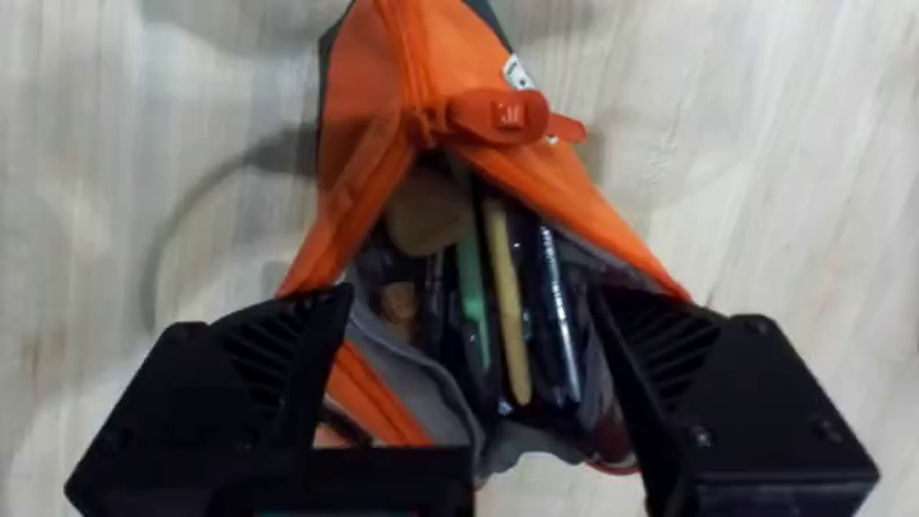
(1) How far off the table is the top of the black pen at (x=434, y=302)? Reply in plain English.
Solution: Its top is 0.040 meters up.
